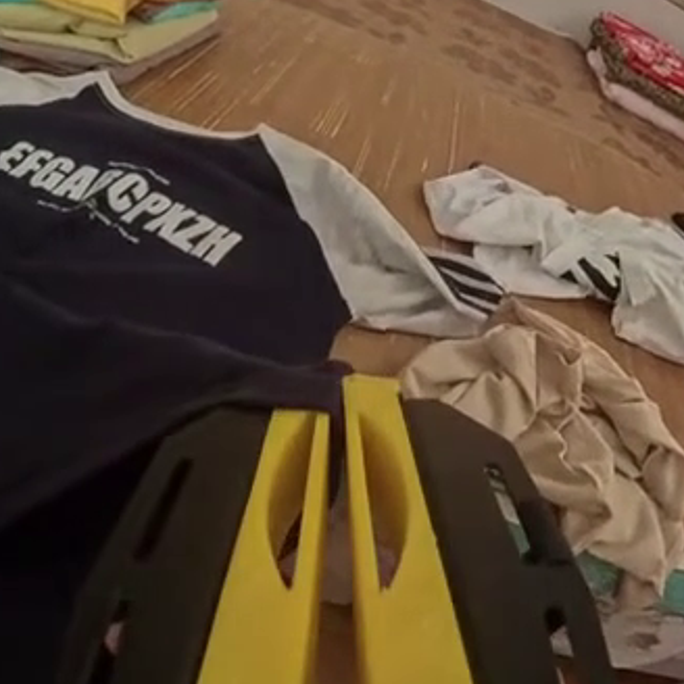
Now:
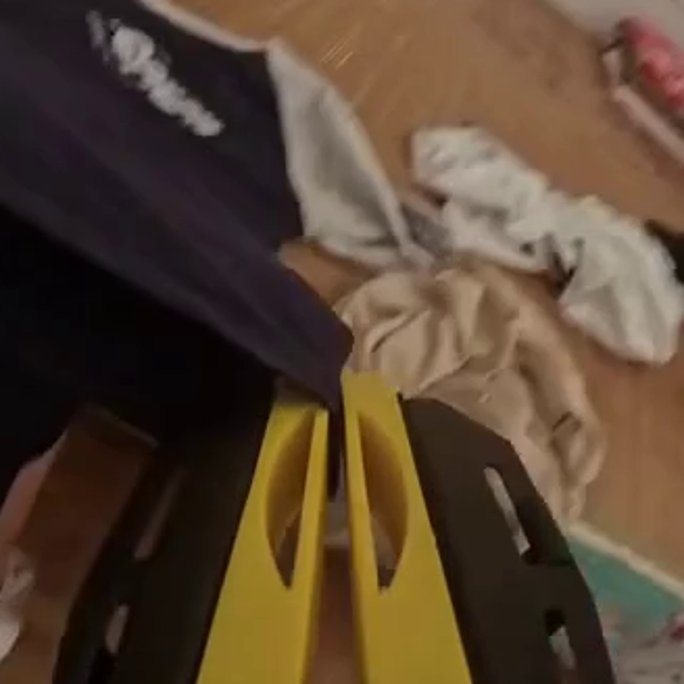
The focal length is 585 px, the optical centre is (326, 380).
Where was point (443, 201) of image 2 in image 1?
[471, 248]
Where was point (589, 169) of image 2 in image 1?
[603, 178]
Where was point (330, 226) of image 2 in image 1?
[373, 302]
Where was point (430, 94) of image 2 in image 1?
[429, 142]
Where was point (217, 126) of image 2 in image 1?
[235, 237]
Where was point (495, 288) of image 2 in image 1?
[547, 331]
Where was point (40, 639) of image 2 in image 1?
out of view
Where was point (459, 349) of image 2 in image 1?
[527, 406]
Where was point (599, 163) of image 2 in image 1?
[611, 169]
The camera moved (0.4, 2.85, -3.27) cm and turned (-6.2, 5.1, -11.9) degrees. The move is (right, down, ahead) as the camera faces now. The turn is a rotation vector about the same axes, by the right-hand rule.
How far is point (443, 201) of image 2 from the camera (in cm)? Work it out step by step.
Same point in image 1: (471, 248)
Lens distortion: too large to triangulate
Estimated depth ≈ 73.7 cm
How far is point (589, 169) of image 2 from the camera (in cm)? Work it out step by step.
Same point in image 1: (603, 178)
Lens distortion: too large to triangulate
Estimated depth ≈ 109.1 cm
